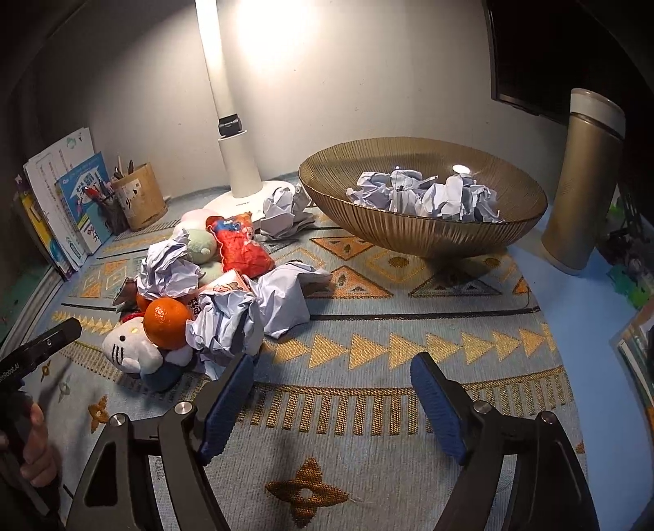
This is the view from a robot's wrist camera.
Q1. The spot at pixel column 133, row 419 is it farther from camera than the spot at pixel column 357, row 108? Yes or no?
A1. No

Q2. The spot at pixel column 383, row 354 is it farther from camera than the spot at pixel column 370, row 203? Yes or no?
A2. No

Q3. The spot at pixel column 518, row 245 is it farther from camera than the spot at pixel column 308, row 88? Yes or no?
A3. No

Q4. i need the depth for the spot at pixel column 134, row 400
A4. 5.8 inches

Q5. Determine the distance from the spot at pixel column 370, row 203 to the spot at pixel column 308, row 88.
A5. 9.0 inches

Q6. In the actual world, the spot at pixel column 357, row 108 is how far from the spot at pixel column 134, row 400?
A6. 18.0 inches

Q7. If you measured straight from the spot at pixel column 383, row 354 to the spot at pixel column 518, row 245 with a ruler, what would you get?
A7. 8.5 inches

